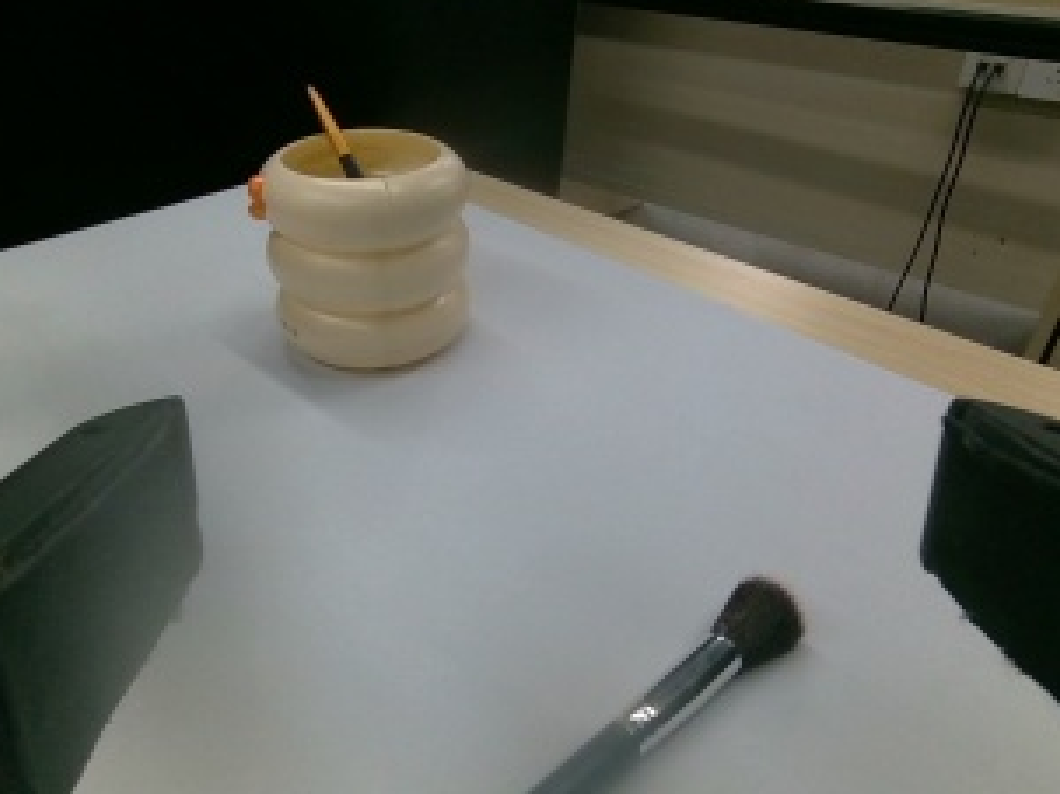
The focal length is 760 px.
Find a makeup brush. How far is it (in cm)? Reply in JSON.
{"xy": [757, 624], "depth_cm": 23.9}
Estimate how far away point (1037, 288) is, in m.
1.29
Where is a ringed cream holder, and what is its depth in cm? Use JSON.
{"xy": [365, 243], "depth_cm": 34.0}
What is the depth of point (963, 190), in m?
1.29
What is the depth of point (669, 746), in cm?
21.9
